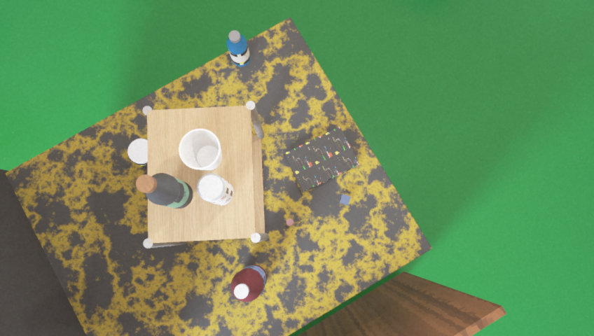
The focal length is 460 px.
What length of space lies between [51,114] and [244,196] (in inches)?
59.17

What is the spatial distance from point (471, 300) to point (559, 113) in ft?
4.302

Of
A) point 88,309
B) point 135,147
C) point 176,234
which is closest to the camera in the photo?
point 176,234

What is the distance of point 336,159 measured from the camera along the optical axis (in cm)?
131.1

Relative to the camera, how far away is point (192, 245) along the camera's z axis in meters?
1.303

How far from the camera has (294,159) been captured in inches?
51.61

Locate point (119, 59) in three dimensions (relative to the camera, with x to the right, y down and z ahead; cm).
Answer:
(-81.4, -49.9, 212.5)

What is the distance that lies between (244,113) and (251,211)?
0.712 feet

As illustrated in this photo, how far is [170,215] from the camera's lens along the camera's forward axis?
99.4 cm

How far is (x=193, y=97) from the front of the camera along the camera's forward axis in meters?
1.363

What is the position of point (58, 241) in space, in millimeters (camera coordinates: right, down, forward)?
(-671, 206, 1303)

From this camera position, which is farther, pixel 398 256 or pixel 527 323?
pixel 527 323

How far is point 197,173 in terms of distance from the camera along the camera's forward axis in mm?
1007

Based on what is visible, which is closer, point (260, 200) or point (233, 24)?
point (260, 200)

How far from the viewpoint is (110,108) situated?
6.865 ft

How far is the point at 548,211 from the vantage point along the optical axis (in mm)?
2036

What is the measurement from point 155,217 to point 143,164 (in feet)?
0.850

